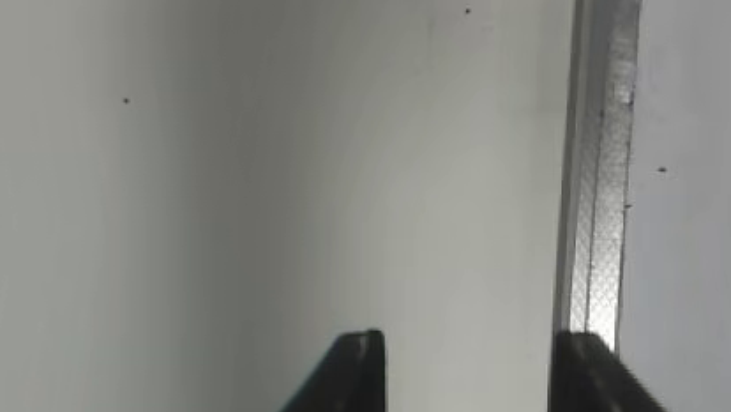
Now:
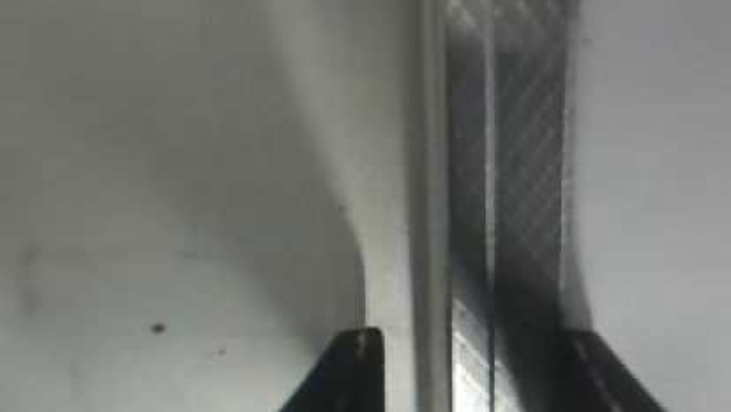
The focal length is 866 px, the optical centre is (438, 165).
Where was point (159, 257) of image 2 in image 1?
out of view
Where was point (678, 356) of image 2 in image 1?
[695, 59]
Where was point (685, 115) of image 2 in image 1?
out of view
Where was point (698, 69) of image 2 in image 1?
out of view
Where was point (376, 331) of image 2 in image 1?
on the gripper
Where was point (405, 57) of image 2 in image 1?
out of view
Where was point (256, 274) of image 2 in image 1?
out of view
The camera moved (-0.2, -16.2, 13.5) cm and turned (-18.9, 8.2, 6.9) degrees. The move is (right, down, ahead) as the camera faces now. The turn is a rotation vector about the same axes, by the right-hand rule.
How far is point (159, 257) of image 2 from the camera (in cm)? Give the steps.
Same point in image 1: out of view, so can't triangulate
Depth by eye ≈ 11.3 cm
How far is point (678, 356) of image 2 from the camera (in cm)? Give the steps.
Same point in image 1: (695, 59)
Lens distortion: small
Without the rotation = (695, 59) rotated by (18.9, -8.2, -6.9) degrees = (550, -272)
Disparity in y = -272 − 356 = -628 px
Pixels from centre = -272 − 165 = -437 px
Depth = (focal length × move down − pixels from centre × move ahead) ÷ disparity = (866 × (-16.2) − (-437) × 13.5) ÷ (-628) = (-14029.2 − (-5899.5)) ÷ (-628) = -8129.7 ÷ (-628) = 12.9 cm
